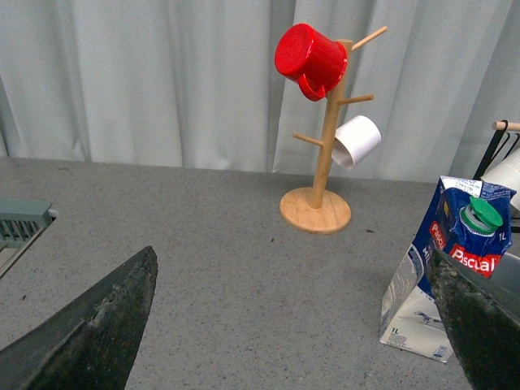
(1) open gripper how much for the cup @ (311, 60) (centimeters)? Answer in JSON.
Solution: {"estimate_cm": 9.1}
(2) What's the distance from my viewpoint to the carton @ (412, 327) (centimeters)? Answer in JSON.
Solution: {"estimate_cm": 34.7}
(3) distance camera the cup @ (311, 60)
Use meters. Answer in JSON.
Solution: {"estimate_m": 0.388}
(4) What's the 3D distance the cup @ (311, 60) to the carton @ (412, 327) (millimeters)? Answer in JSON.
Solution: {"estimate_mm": 324}
